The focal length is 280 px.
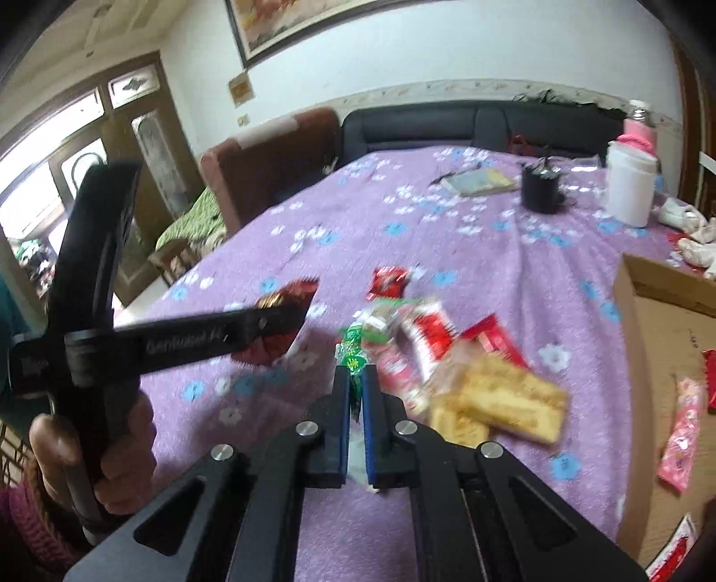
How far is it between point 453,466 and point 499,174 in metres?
0.474

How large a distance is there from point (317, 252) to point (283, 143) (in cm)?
133.3

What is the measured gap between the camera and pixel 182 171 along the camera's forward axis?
100.28 inches

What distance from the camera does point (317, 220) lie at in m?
0.394

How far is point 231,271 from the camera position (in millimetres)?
342

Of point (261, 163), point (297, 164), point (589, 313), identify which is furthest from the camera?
point (297, 164)

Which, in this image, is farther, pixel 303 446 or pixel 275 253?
pixel 275 253

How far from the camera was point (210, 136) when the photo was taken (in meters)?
2.343

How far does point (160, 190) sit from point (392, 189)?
3197 millimetres

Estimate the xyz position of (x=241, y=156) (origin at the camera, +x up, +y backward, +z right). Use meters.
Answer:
(0.713, -1.143, -0.567)

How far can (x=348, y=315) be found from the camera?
9.26 inches

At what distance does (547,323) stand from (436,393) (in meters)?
0.115

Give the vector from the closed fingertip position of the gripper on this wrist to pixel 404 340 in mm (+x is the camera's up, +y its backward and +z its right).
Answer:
(9, -56, 32)

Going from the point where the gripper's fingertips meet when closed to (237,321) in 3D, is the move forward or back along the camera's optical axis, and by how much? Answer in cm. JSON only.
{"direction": "back", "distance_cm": 2.1}

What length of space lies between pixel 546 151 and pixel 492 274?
4.100 feet

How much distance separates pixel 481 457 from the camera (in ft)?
0.203

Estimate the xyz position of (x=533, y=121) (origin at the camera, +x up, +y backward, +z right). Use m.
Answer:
(0.866, -0.904, 0.853)

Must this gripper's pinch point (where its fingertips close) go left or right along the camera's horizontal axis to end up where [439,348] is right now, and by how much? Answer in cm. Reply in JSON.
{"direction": "right", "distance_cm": 5.3}

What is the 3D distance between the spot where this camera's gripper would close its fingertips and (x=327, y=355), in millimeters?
81

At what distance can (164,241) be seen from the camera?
190.0 centimetres

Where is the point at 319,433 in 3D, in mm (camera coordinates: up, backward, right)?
(-41, -77, -11)

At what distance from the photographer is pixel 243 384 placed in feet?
0.660

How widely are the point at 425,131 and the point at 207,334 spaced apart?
1515 millimetres

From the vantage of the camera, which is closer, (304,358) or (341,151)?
(304,358)

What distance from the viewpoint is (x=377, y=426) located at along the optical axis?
3.15 inches

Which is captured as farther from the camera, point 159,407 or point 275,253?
point 275,253

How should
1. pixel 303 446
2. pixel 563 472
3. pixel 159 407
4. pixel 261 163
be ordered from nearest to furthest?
pixel 303 446 → pixel 563 472 → pixel 159 407 → pixel 261 163
